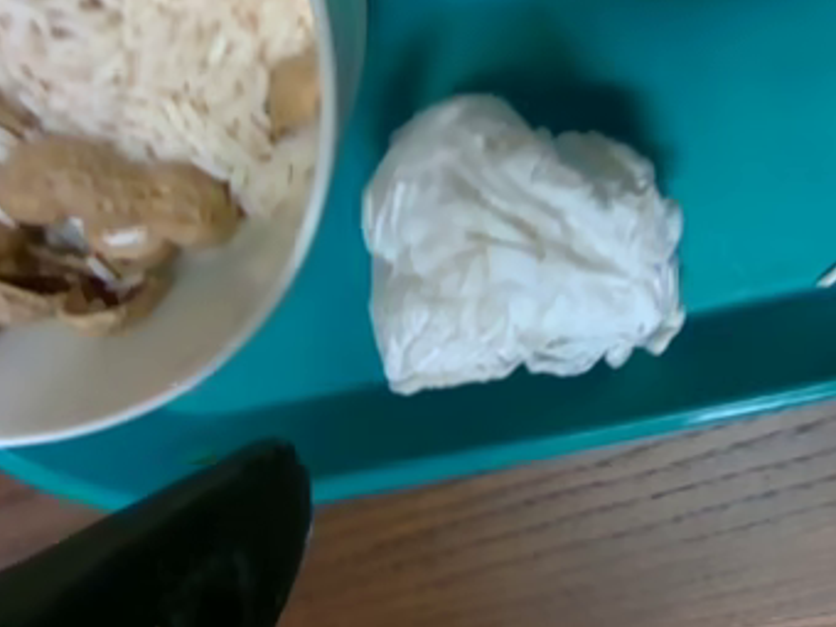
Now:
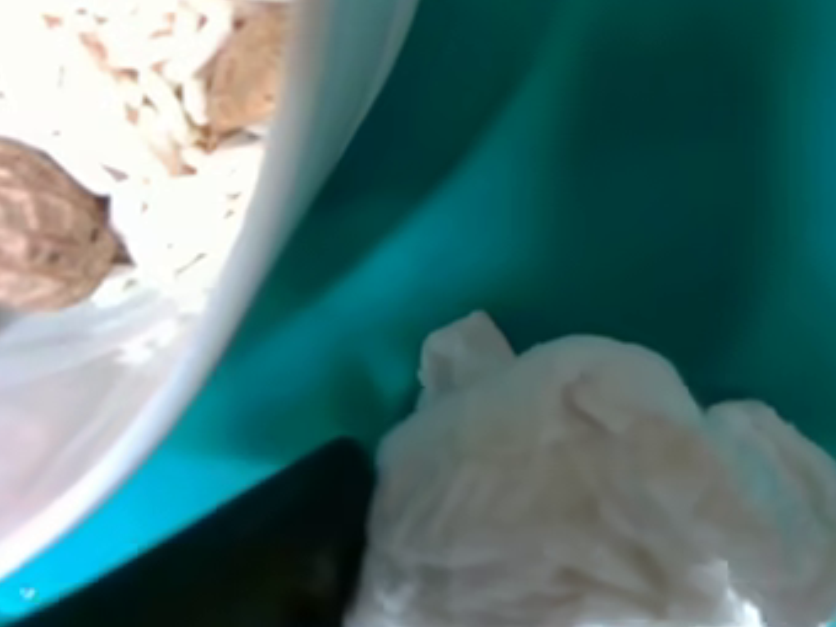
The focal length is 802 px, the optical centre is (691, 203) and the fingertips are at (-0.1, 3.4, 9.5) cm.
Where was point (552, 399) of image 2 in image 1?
[438, 135]
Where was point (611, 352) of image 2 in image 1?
[472, 102]
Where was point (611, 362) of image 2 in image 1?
[472, 107]
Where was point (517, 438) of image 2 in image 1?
[422, 161]
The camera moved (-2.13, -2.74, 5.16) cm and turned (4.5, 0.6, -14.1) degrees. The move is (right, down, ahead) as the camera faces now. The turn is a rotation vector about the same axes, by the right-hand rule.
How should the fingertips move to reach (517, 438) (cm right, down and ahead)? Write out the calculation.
Match in image 1: (422, 161)
Lens distortion: small
Corrected for the turn = (422, 161) rotated by (-4.5, -0.6, 14.1) degrees = (425, 158)
Shift in y = 158 - 438 = -280 px
Pixels from centre = 158 - 203 = -45 px
Depth = (focal length * move down - pixels from centre * move ahead) / shift = (802 * (-2.74) - (-45) * 5.16) / (-280) = (-2197.48 - (-232.2)) / (-280) = -1965.28 / (-280) = 7.0 cm
Right of the camera = (x - centre x) * depth / focal length = (517 - 691) * 7.0 / 802 = -1.5 cm
Down from the camera = (y - centre y) * depth / focal length = (438 - 203) * 7.0 / 802 = 2.1 cm
From the fingertips = (right, down, depth) - fingertips = (-1.5, 2.1, 7.0) - (-0.1, 3.4, 9.5) = (-1.4, -1.3, -2.5) cm
Would closing now pinch that exact spot? no
